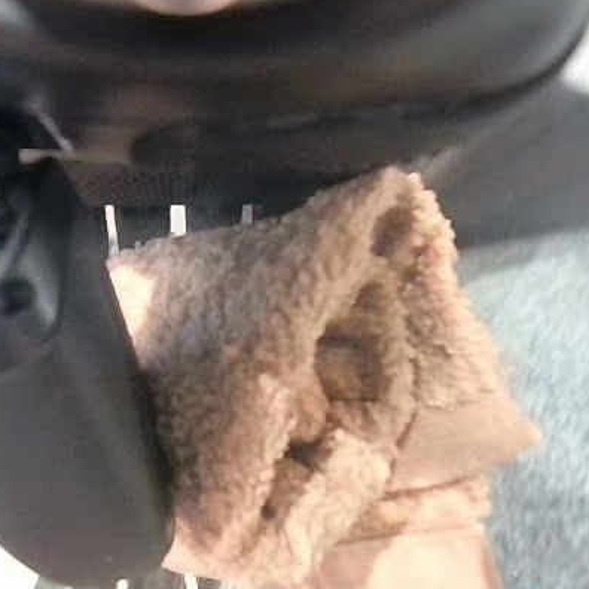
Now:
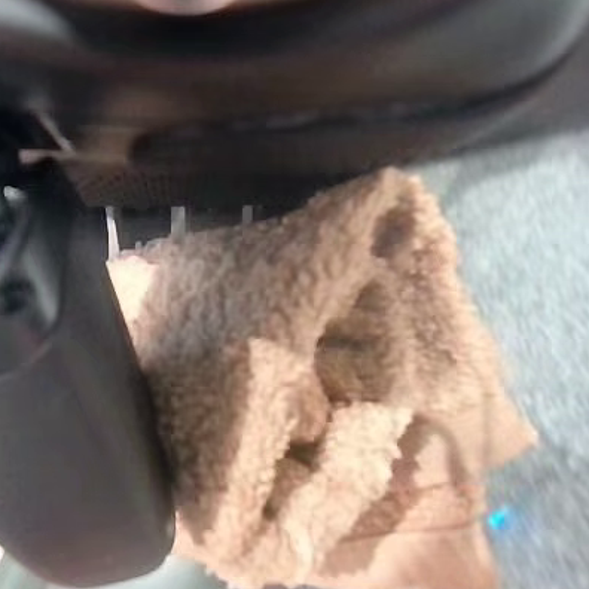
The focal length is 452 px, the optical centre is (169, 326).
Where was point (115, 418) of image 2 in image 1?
on the gripper
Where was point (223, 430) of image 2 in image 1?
moved
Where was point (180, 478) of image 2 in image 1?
moved
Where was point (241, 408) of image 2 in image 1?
moved
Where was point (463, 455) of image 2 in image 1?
moved
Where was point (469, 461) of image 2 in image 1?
moved
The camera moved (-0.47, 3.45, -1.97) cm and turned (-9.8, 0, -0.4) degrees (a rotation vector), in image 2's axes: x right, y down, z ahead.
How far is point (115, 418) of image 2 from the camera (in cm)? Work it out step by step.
Match in image 1: it moves with the camera, so can't triangulate
Depth ≈ 6.8 cm
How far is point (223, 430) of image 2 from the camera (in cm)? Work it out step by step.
Match in image 1: it moved, so can't triangulate
Depth ≈ 6.9 cm
